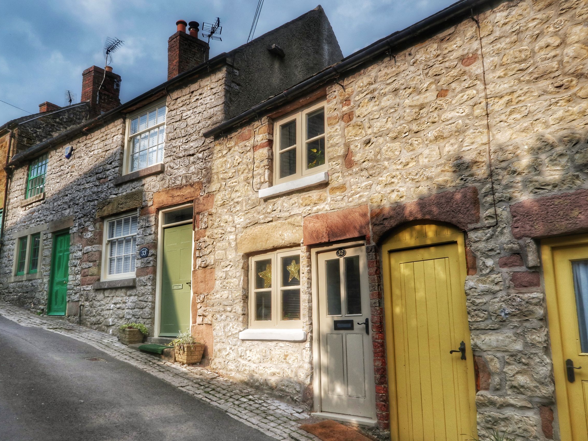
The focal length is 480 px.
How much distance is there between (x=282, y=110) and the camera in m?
7.10

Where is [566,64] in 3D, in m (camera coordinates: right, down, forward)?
(2.45, -1.41, 4.40)

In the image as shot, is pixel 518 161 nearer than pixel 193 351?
Yes

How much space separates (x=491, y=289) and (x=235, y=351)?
13.0 ft

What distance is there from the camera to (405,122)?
5.54m

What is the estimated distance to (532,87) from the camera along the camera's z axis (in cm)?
457

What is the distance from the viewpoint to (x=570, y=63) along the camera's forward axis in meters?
4.37

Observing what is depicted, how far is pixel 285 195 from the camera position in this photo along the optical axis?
6804 millimetres

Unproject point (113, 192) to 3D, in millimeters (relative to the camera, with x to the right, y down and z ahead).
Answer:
(-3971, -621, 10509)

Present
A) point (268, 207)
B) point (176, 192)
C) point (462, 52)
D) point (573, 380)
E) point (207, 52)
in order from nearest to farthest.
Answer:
point (573, 380)
point (462, 52)
point (268, 207)
point (176, 192)
point (207, 52)

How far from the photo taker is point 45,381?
6232 mm

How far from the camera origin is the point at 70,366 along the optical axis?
6.99 m

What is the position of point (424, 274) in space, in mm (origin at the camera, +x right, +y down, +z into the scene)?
(1403, 577, 5227)

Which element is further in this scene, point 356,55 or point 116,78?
point 116,78

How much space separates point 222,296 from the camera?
7.52 metres

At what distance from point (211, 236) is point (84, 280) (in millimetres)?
4485

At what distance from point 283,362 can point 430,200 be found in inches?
114

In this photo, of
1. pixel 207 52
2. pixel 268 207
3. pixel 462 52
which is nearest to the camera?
pixel 462 52

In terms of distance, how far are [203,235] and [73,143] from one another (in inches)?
241

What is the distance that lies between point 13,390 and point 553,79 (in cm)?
681

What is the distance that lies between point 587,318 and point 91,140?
1075cm

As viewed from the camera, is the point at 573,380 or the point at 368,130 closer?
the point at 573,380

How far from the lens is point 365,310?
571cm
